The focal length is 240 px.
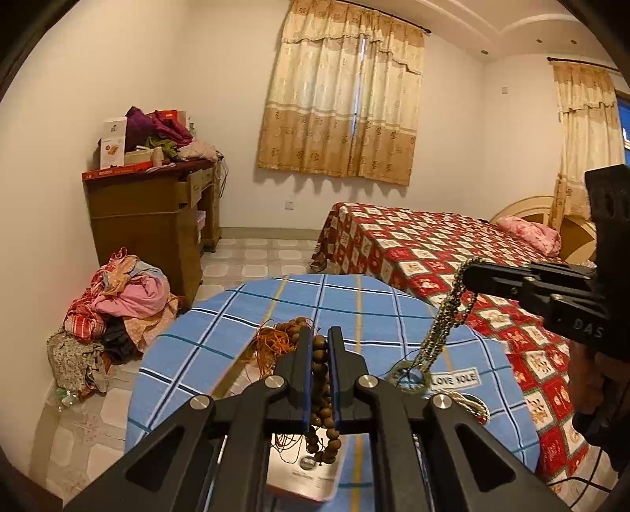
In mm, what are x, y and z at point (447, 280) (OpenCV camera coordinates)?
(373, 26, 630)

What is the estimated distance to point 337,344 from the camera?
10.4cm

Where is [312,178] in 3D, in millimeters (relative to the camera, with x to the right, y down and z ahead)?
(-45, -866, 2148)

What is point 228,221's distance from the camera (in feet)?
7.144

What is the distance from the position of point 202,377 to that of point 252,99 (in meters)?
2.187

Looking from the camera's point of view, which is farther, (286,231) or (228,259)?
(286,231)

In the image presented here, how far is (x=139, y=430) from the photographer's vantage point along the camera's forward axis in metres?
0.173

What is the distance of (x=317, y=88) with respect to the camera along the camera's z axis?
167.4 centimetres

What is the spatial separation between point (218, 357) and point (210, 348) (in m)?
0.022

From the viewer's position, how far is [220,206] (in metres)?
2.089

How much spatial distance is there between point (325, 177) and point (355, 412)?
229.0 cm

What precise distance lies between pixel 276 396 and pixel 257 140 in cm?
221.3

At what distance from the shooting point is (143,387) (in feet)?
0.742

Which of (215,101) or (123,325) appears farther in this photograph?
(215,101)

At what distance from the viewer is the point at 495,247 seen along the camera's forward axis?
1.118 metres

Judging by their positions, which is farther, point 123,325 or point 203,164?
point 203,164

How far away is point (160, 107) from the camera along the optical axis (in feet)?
4.363

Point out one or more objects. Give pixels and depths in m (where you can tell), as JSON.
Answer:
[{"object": "orange tassel", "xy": [272, 345]}, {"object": "wooden desk", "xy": [154, 213], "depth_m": 0.932}, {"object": "red patterned bed", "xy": [453, 252], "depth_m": 0.875}, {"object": "white box", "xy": [303, 477], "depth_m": 0.181}, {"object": "blue plaid table", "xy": [236, 355]}]
